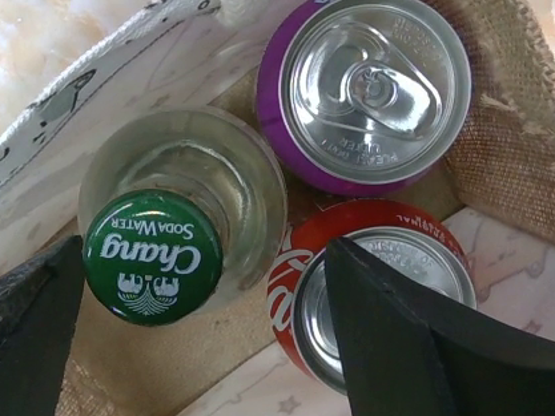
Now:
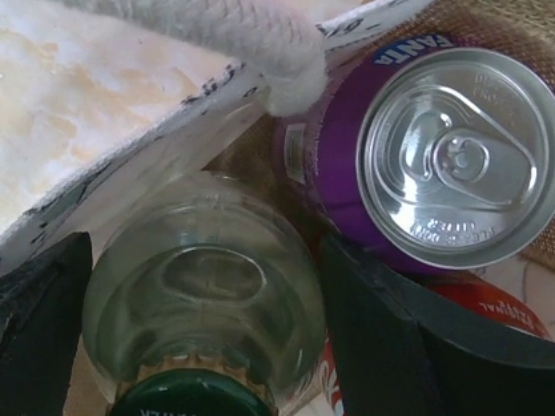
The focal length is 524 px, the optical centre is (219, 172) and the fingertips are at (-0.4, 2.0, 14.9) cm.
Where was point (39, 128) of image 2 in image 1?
[49, 69]
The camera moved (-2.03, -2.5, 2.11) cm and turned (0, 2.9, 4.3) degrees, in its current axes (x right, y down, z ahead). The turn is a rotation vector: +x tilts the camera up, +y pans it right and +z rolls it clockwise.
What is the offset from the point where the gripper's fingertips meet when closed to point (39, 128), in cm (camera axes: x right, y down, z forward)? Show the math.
Same point in image 1: (49, 69)
Lens distortion: small
Without the rotation = (49, 69) rotated by (0, -2.9, -4.3) degrees = (12, 81)
Disparity in y = 81 − 128 = -47 px
Pixels from centre = 81 − 172 = -91 px
Depth = (focal length × move down − pixels from centre × move ahead) / disparity = (524 × (-2.5) − (-91) × 2.11) / (-47) = (-1310 − (-192.01)) / (-47) = -1117.99 / (-47) = 23.8 cm
Right of the camera = (x − centre x) × depth / focal length = (39 − 219) × 23.8 / 524 = -8.2 cm
Down from the camera = (y − centre y) × depth / focal length = (128 − 172) × 23.8 / 524 = -2.0 cm
Offset = (right, down, depth) − fingertips = (-8.2, -2.0, 23.8) − (-0.4, 2.0, 14.9) = (-7.8, -4.0, 8.9) cm
Is that point where the fingertips would close? no
